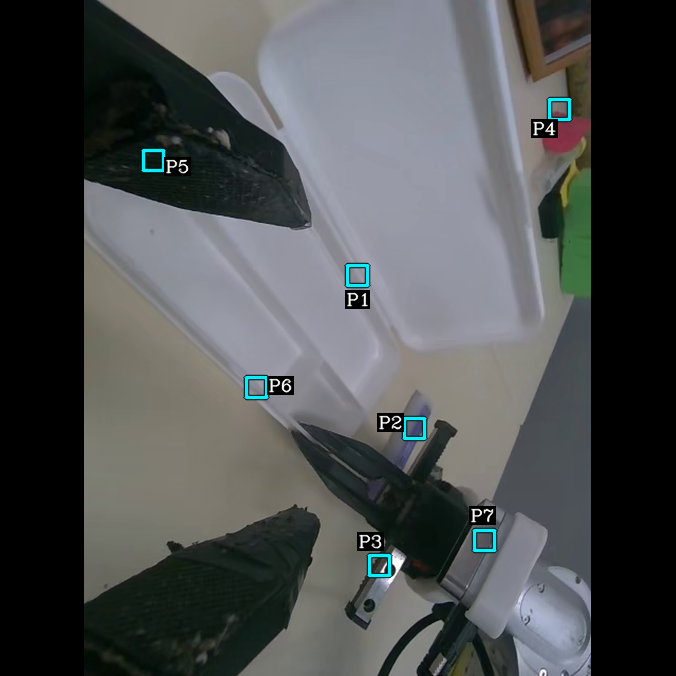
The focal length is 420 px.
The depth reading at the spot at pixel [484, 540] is 199 millimeters.
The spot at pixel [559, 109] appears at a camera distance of 591 millimeters.
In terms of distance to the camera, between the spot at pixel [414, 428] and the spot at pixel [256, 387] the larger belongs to the spot at pixel [414, 428].
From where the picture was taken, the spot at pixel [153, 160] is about 62 millimeters away.
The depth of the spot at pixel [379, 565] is 239 millimeters.
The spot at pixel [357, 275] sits 285 millimeters from the camera.
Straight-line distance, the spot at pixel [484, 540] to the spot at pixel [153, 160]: 207 millimeters.
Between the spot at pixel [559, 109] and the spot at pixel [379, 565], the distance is 646 millimeters.
